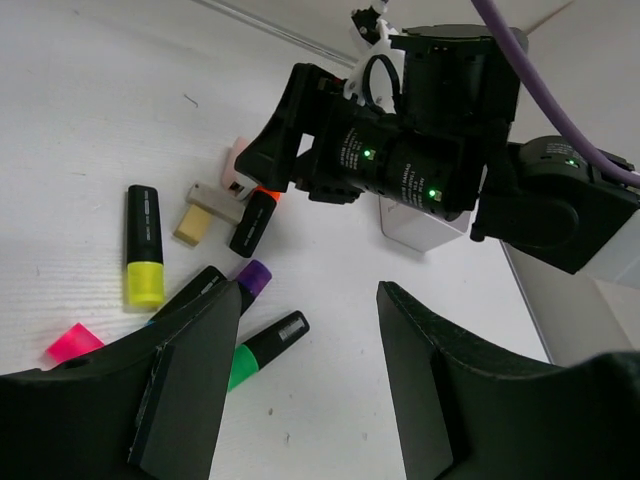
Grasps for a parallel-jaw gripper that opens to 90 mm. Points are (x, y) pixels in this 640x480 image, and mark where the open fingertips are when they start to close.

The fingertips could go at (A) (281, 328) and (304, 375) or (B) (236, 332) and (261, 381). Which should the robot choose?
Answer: B

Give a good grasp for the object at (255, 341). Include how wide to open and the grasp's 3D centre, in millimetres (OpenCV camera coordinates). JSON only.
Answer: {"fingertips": [[254, 320], [280, 368]], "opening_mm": 49, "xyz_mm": [-50, 89, 355]}

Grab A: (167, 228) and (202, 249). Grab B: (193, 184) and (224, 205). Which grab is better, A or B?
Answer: A

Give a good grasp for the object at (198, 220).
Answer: [[170, 213], [213, 238]]

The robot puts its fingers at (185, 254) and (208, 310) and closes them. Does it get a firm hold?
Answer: Yes

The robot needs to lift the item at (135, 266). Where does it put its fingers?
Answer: [[94, 216], [186, 264]]

